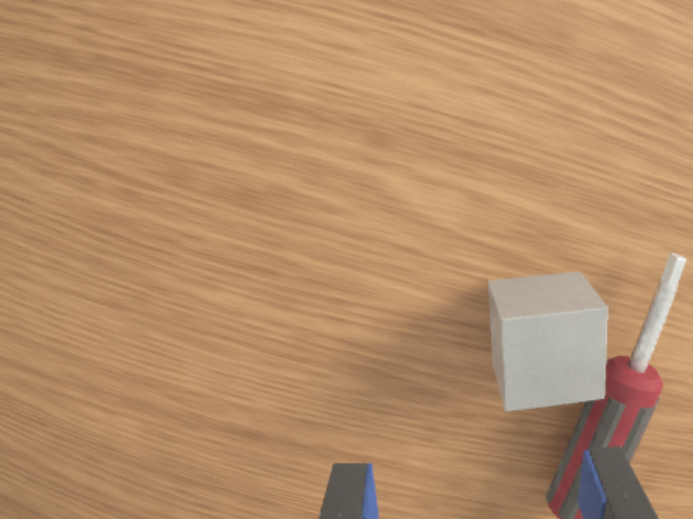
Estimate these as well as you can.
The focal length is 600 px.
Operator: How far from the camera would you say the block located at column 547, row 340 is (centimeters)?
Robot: Approx. 17.6 centimeters
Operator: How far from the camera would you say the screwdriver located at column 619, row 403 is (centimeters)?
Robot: Approx. 19.1 centimeters
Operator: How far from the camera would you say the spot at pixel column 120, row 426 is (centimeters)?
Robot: Approx. 24.6 centimeters
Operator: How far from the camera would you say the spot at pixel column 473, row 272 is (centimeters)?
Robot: Approx. 20.7 centimeters
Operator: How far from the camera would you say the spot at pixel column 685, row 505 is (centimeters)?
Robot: Approx. 23.3 centimeters
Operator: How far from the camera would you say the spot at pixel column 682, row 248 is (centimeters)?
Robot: Approx. 19.5 centimeters
